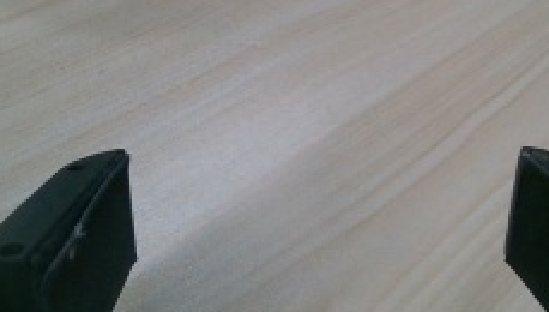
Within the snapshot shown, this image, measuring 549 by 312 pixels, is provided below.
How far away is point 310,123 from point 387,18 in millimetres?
57

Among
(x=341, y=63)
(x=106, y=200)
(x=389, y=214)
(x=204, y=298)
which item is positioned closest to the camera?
(x=106, y=200)

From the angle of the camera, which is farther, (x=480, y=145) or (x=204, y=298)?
(x=480, y=145)

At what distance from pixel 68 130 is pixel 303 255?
73mm

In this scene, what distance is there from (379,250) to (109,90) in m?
0.091

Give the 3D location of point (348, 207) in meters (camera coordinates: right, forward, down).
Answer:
(0.022, 0.152, 0.015)

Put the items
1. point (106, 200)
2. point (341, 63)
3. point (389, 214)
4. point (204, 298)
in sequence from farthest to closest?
point (341, 63), point (389, 214), point (204, 298), point (106, 200)

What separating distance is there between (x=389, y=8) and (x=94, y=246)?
5.85 inches

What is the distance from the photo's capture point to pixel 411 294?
0.474 feet

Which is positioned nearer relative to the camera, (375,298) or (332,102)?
(375,298)

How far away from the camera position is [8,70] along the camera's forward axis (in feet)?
0.485

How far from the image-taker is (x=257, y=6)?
179mm

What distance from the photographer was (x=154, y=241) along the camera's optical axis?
0.136m

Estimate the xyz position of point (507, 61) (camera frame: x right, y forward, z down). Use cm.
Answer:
(8.7, 19.4, -3.5)

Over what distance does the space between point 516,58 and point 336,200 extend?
98 mm

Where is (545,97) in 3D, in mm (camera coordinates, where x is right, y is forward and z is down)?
(99, 189, -21)

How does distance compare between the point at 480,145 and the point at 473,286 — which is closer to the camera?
the point at 473,286

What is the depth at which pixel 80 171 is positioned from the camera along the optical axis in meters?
0.087

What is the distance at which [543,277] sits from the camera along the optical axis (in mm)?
89

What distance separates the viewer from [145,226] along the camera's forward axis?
13.7 cm

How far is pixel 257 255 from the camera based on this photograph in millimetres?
140

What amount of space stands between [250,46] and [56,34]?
0.060 m

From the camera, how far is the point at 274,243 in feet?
0.468
